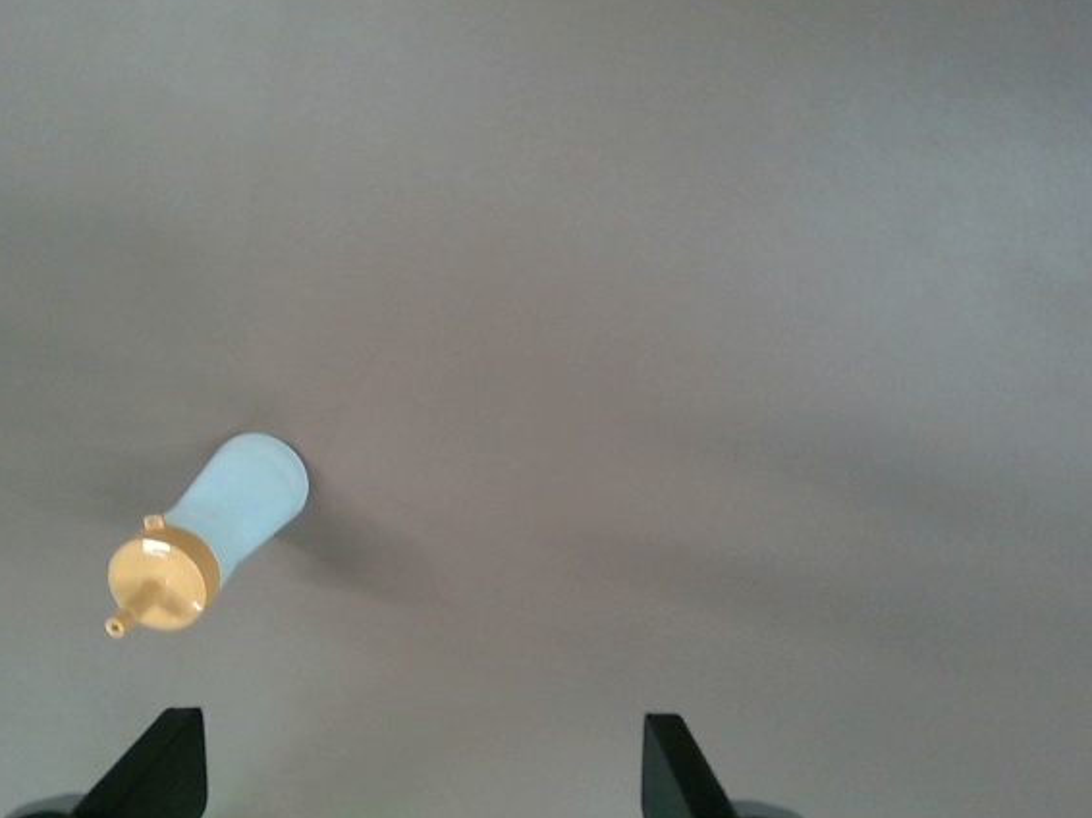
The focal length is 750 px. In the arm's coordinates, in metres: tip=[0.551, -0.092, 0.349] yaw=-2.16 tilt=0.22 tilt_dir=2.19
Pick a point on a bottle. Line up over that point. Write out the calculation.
Bottle: pixel (249, 490)
Spot straight below the gripper: (498, 381)
Gap right in the image: about -0.151 m
Gap up in the image: about -0.054 m
Image right, in the arm's axes = (cos(yaw), sin(yaw)) = (cos(-2.16), sin(-2.16)) = (-0.556, -0.831)
Image up, in the arm's axes = (-sin(yaw), cos(yaw)) = (0.831, -0.556)
Move = gap right * image right + gap up * image up = -0.151 * (-0.556, -0.831) + (-0.054) * (0.831, -0.556) = (0.039, 0.156) m
New position = tip + move = (0.551, -0.092) + (0.039, 0.156) = (0.590, 0.064) m
Length of the move = sqrt(0.039^2 + 0.156^2) = 0.161 m
Already lined up (within 0.02 m)? 0.161 >= 0.02, so no
